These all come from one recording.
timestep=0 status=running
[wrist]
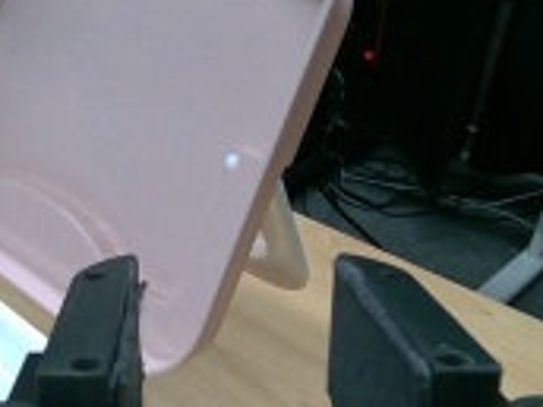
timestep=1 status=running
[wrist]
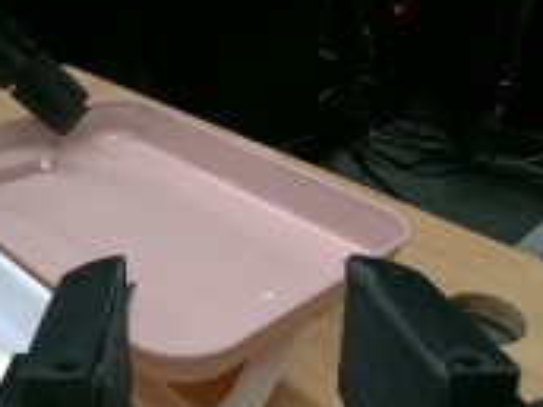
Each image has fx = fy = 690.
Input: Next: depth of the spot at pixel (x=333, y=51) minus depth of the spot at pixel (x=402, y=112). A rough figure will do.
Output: -30 centimeters
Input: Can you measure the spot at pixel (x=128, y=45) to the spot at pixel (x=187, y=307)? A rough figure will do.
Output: 144 centimeters
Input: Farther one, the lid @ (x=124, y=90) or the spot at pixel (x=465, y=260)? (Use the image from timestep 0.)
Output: the spot at pixel (x=465, y=260)
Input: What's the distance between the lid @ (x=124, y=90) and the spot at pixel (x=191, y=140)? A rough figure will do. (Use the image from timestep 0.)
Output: 4 centimeters
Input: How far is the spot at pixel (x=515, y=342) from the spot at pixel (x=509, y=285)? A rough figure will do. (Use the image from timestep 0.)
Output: 126 centimeters
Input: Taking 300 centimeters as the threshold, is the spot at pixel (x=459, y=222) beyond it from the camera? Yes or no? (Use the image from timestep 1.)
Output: no
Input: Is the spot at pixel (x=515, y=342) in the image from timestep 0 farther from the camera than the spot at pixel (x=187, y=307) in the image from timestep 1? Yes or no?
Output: yes
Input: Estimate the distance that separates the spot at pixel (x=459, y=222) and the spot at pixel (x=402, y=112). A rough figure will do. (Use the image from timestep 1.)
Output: 62 centimeters
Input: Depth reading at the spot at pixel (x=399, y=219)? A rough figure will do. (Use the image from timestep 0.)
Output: 198 centimeters
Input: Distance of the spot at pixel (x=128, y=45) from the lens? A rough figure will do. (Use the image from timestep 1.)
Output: 163 centimeters
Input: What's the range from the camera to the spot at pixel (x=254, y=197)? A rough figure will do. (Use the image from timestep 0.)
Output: 23 centimeters
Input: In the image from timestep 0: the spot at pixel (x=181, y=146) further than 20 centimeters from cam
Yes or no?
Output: yes
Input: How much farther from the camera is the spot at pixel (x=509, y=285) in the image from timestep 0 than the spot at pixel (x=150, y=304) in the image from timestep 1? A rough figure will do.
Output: 139 centimeters
